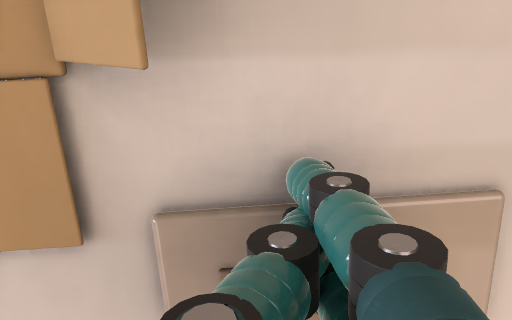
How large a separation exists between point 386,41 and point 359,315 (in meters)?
0.094

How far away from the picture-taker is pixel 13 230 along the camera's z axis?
0.142 metres

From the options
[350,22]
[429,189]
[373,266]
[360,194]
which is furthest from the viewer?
[429,189]

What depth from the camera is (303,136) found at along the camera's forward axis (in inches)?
5.59

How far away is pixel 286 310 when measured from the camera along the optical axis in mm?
83

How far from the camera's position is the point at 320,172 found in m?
0.117

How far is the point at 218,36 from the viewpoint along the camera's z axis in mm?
130

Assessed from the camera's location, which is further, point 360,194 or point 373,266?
point 360,194

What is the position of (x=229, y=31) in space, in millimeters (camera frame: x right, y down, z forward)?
(-9, -41, 130)

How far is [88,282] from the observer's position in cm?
15.7

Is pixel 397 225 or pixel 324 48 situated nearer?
pixel 397 225

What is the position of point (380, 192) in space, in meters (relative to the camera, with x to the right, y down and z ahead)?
(0.046, 0.012, 0.150)

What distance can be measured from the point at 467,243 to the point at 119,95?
137 millimetres

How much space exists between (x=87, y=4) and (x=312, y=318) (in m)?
0.131

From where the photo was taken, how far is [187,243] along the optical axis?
0.481 feet

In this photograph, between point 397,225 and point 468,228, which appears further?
point 468,228

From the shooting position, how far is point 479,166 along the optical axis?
0.488 ft

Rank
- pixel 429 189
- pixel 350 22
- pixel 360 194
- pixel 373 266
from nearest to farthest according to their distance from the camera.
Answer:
pixel 373 266 → pixel 360 194 → pixel 350 22 → pixel 429 189

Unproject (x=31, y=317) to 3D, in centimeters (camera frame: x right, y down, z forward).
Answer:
(-8.9, 6.3, 16.1)

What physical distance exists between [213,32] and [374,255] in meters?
0.088

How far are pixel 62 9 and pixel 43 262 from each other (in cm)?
9.5

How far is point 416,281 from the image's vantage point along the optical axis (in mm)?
64

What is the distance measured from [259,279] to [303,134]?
0.068 meters
